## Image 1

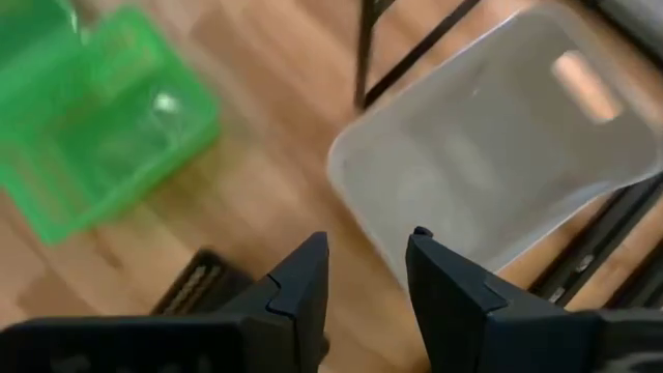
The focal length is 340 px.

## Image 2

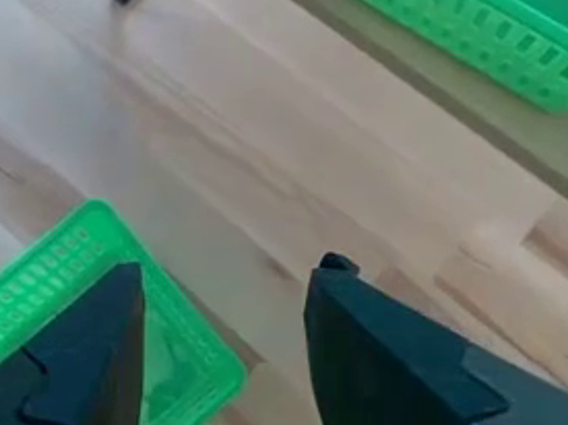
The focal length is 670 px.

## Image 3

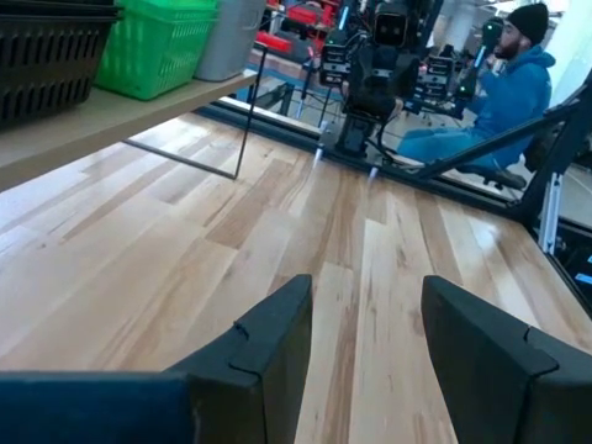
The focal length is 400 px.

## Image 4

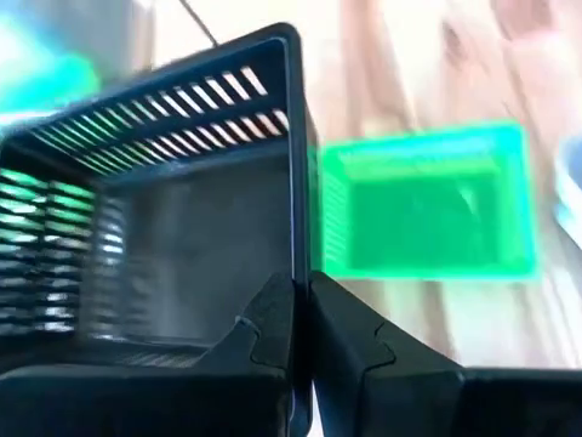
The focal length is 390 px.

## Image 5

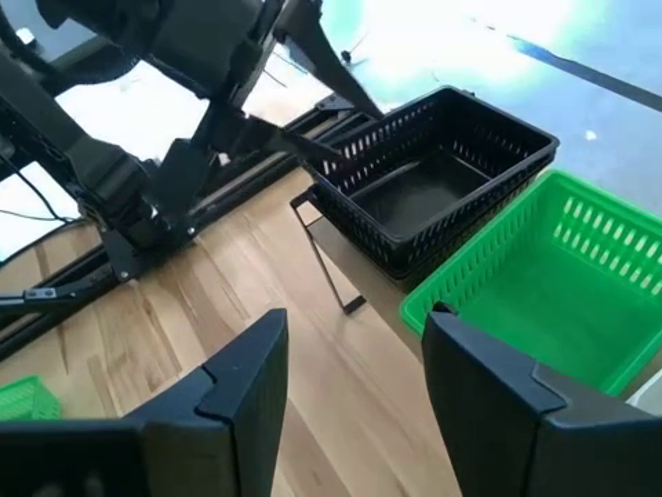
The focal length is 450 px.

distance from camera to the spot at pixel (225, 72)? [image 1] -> The spot at pixel (225, 72) sits about 30.4 cm away.
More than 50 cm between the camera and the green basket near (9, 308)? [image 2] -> no
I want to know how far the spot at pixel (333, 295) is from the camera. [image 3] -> Its depth is about 39.9 cm.
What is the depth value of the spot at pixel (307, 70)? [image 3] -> The spot at pixel (307, 70) sits about 188.5 cm away.
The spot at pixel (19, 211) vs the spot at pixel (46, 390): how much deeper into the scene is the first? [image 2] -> 30.3 cm farther.
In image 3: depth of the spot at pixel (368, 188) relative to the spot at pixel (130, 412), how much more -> Close to 64.4 cm.
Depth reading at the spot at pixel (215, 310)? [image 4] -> The spot at pixel (215, 310) sits about 18.2 cm away.
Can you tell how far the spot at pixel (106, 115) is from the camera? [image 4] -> About 17.3 cm from the camera.
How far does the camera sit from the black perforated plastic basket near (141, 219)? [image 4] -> That's 21.3 cm.
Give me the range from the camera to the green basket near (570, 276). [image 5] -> About 32.7 cm from the camera.
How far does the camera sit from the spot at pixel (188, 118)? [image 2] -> It's 38.6 cm away.
